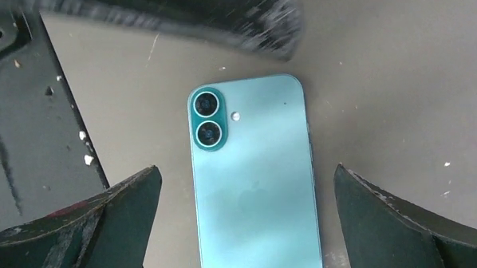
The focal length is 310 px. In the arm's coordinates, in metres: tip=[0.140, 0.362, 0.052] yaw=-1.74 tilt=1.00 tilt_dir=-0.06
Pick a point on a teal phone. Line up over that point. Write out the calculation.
Teal phone: pixel (261, 260)
Spot straight below the gripper: (258, 173)
Error right in the image ≈ 0.002 m
Error up in the image ≈ -0.051 m
Image right, in the arm's axes = (cos(yaw), sin(yaw)) = (cos(-1.74), sin(-1.74)) = (-0.168, -0.986)
Image up, in the arm's axes = (-sin(yaw), cos(yaw)) = (0.986, -0.168)
Move = error right * image right + error up * image up = 0.002 * (-0.168, -0.986) + (-0.051) * (0.986, -0.168) = (-0.051, 0.007) m
New position = tip + move = (0.140, 0.362) + (-0.051, 0.007) = (0.089, 0.369) m
Length of the move = sqrt((-0.051)^2 + 0.007^2) = 0.051 m
Lined up before the move (within 0.02 m)? 0.051 >= 0.02, so no
